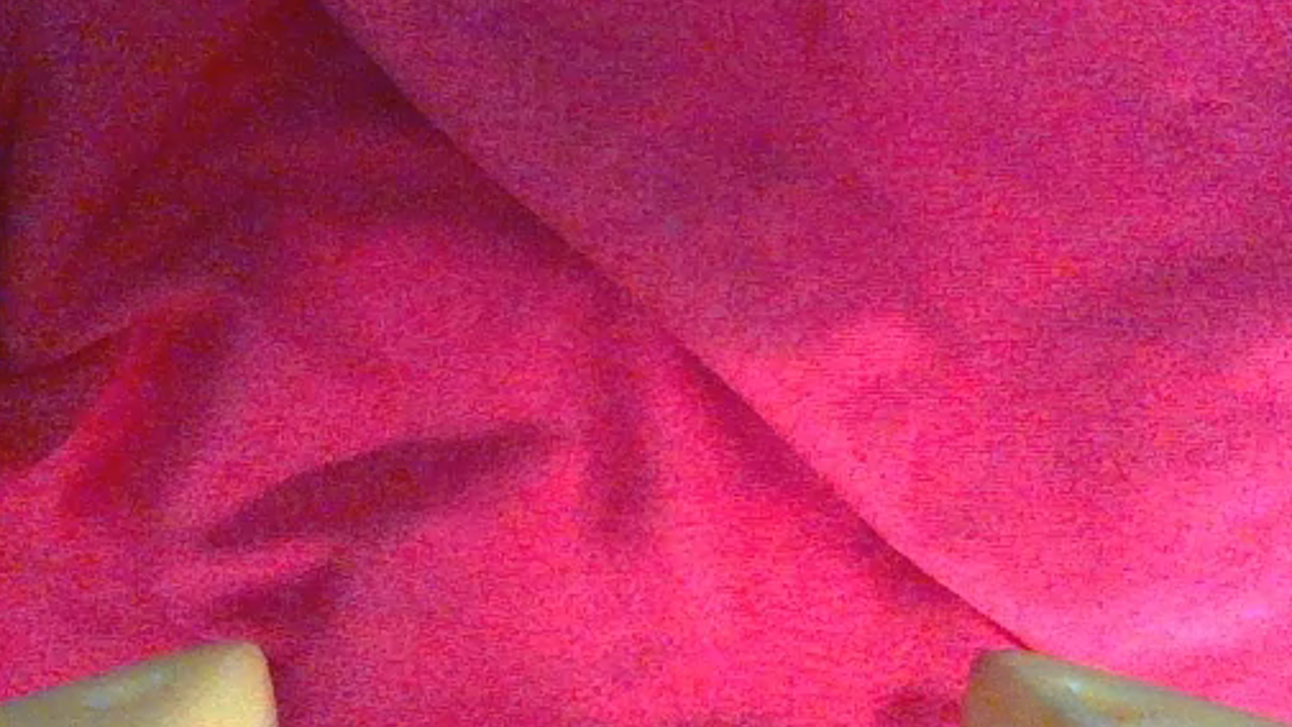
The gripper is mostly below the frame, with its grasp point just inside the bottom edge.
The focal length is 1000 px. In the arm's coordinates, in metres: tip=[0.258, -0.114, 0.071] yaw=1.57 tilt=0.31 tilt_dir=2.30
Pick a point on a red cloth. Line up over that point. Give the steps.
Red cloth: at (633, 247)
Spot straight below the gripper: (528, 471)
Offset right in the picture: about 0.015 m
Offset up in the picture: about 0.033 m
Picture right, in the arm's axes = (cos(yaw), sin(yaw)) = (cos(1.57), sin(1.57)) = (0.001, 1.000)
Picture up, in the arm's axes = (-sin(yaw), cos(yaw)) = (-1.000, 0.001)
Move = offset right * picture right + offset up * picture up = 0.015 * (0.001, 1.000) + 0.033 * (-1.000, 0.001) = (-0.033, 0.015) m
Target = tip + move = (0.258, -0.114) + (-0.033, 0.015) = (0.225, -0.099) m
Distance to move = sqrt((-0.033)^2 + 0.015^2) = 0.036 m
Lined up before moving (within 0.02 m)? 0.036 >= 0.02, so no
